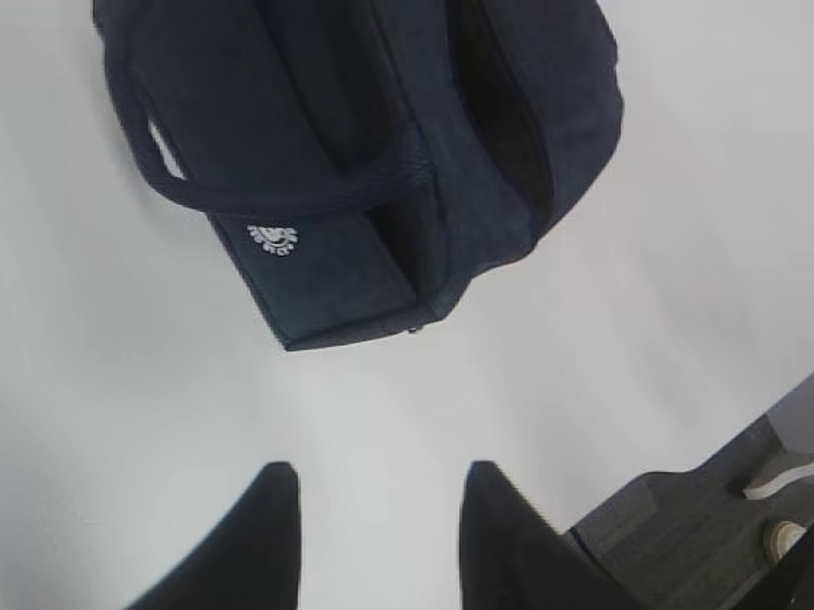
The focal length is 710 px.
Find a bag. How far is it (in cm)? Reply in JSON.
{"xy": [377, 151], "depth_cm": 21.8}
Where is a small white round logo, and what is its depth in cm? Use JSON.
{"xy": [279, 240], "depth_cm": 30.2}
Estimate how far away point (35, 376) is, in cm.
32.0
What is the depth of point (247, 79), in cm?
25.8
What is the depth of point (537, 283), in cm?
45.2
